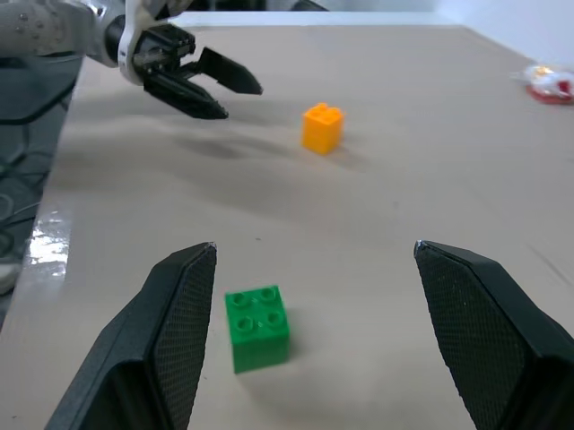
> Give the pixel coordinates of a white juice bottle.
The camera can't see the white juice bottle from here.
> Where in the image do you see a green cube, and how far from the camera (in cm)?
<256, 326>, 18.6 cm
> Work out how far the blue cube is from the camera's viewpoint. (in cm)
I don't see the blue cube anywhere in the frame.
